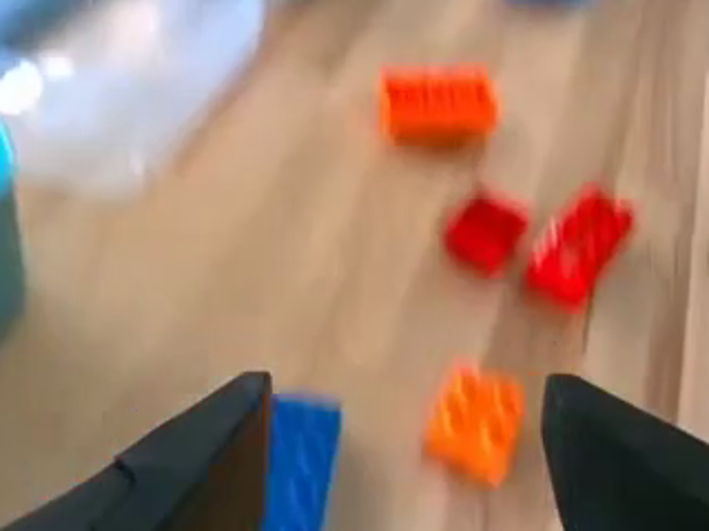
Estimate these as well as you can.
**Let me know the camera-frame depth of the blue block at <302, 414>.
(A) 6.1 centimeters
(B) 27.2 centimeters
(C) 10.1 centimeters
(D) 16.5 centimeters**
B

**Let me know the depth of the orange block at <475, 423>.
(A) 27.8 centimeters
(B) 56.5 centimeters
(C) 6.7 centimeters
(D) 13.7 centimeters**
A

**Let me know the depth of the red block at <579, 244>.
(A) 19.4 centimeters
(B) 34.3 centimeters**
B

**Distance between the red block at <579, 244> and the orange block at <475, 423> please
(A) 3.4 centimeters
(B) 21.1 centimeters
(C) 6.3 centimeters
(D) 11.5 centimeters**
D

